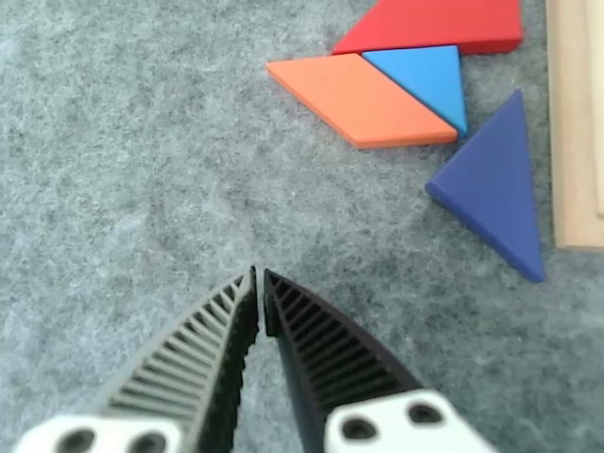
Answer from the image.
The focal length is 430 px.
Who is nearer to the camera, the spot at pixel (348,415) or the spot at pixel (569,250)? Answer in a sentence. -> Of the spot at pixel (348,415) and the spot at pixel (569,250), the camera is closer to the spot at pixel (348,415).
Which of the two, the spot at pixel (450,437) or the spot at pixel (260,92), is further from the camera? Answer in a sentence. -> Of the spot at pixel (450,437) and the spot at pixel (260,92), the camera is farther from the spot at pixel (260,92).
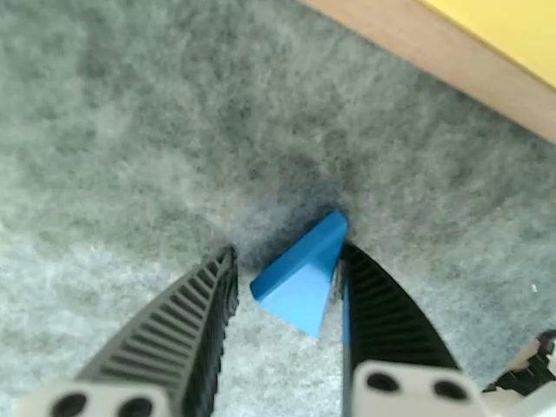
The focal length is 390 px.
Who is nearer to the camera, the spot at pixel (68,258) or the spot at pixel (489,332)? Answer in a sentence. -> Of the spot at pixel (68,258) and the spot at pixel (489,332), the camera is closer to the spot at pixel (68,258).
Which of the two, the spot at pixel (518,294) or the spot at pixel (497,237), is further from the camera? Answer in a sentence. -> Of the spot at pixel (518,294) and the spot at pixel (497,237), the camera is farther from the spot at pixel (518,294).
